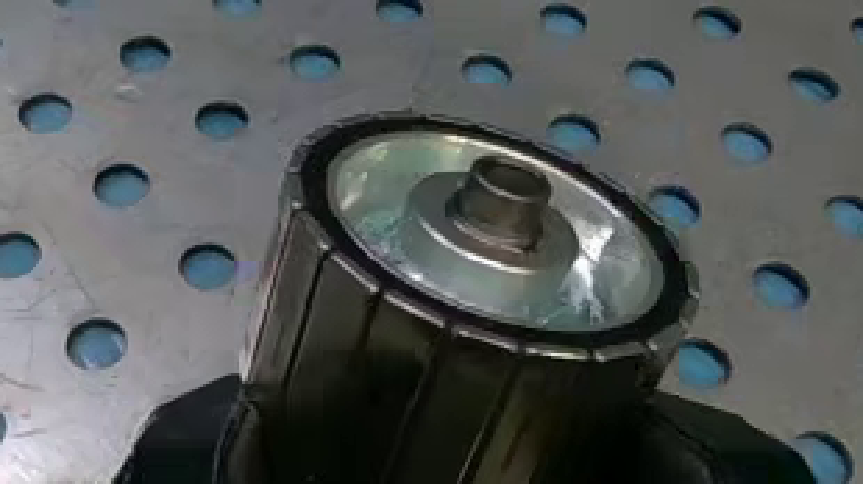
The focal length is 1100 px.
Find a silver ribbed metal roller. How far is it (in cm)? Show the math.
Pixel: (474, 304)
Edges: (276, 244), (613, 423)
Size in pixels = sqrt((613 - 276)^2 + (423 - 244)^2) = 382 px
Real size: about 3.1 cm
Depth = focal length * real size / size in pixels = 1100 * 3.1 / 382 = 8.9 cm
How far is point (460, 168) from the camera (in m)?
0.101
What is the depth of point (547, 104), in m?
0.143
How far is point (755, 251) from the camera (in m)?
0.131
